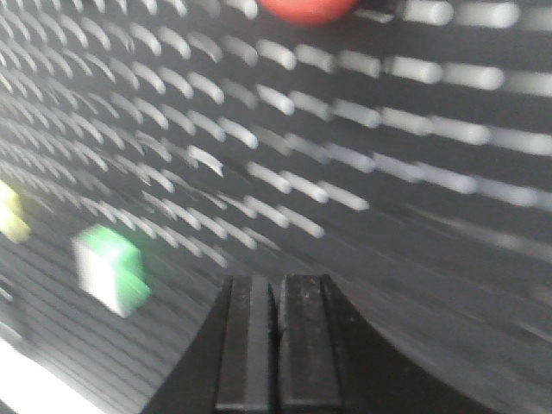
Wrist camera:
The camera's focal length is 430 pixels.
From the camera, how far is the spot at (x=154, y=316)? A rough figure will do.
approx. 26 cm
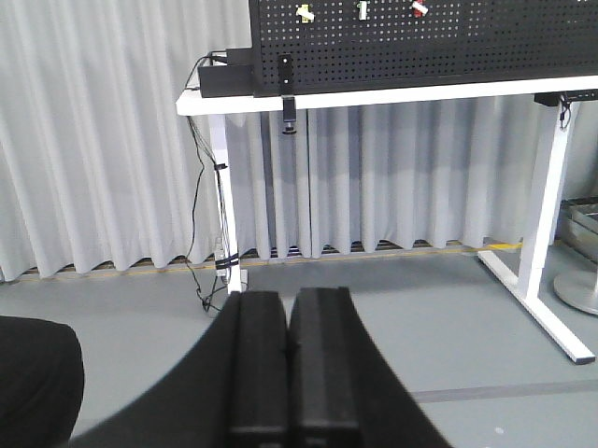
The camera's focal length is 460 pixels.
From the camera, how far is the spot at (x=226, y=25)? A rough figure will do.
approx. 169 cm
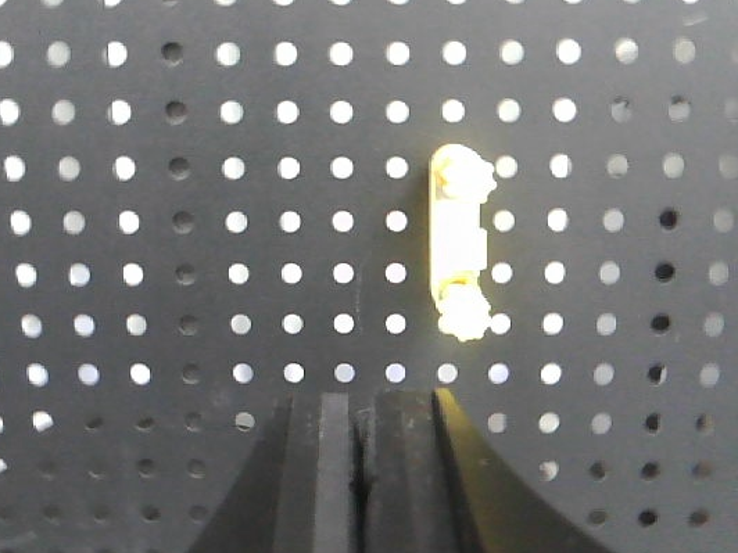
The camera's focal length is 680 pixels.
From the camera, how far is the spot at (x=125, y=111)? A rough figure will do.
approx. 20 cm
